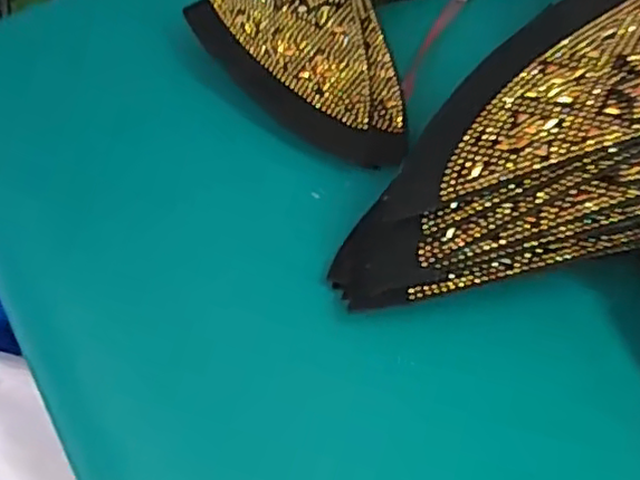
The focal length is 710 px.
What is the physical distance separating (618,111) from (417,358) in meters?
0.132

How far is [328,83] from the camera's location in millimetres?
383

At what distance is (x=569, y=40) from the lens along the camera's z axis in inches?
11.90

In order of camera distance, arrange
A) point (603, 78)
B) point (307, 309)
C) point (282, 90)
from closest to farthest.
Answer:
1. point (603, 78)
2. point (307, 309)
3. point (282, 90)

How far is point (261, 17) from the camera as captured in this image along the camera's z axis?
411 millimetres

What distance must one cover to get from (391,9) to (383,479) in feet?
0.921

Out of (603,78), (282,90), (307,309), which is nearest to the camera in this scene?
(603,78)

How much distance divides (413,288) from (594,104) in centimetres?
10.6

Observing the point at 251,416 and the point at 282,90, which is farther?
the point at 282,90

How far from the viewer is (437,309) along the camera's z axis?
305 millimetres

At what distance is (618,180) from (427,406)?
12.4 cm

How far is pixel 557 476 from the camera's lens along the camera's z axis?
0.947 ft

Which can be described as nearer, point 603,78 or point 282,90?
point 603,78

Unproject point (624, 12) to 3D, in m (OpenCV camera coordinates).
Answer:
(0.134, -0.100, 0.302)

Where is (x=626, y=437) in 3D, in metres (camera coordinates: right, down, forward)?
(0.129, 0.083, 0.282)

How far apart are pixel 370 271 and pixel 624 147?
116mm

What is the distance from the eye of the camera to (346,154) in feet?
1.191

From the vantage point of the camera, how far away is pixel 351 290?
0.311 m

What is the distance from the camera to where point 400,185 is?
311 millimetres

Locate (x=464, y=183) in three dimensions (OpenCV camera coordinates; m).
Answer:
(0.060, -0.023, 0.287)

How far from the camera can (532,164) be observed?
277mm

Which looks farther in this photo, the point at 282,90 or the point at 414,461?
the point at 282,90

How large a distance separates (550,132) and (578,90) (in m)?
0.023
